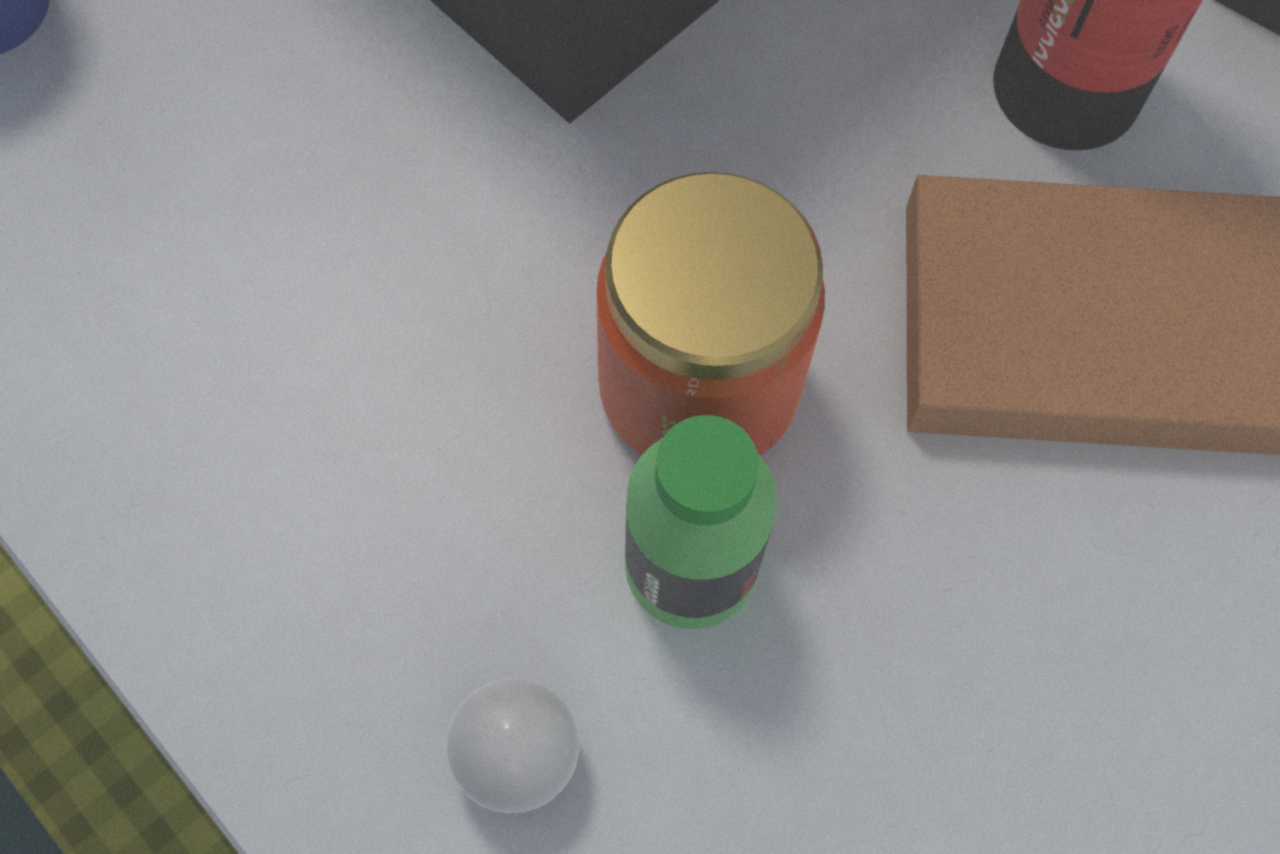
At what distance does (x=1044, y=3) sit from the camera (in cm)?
55.8

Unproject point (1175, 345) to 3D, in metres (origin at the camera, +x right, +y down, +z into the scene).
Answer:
(0.191, -0.029, 0.554)

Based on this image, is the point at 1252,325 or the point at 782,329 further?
the point at 1252,325

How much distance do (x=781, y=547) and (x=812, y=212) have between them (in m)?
0.14

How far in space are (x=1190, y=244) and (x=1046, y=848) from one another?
0.734 feet

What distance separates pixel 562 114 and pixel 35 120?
0.21 meters

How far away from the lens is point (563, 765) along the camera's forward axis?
0.49 m

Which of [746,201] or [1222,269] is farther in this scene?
[1222,269]

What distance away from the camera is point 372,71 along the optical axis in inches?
24.49

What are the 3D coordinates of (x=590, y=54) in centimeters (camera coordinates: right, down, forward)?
(-1.9, -14.0, 58.6)

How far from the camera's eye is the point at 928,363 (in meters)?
0.55

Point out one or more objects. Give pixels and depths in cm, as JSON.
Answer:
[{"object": "jar", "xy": [707, 309], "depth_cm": 47.9}]

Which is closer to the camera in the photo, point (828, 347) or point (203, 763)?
point (203, 763)

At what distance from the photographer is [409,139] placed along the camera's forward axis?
0.61 m

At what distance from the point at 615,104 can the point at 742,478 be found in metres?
0.22

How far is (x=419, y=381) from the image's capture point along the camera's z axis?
0.57 metres

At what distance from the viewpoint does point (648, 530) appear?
18.61 inches

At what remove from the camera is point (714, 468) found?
0.45 meters
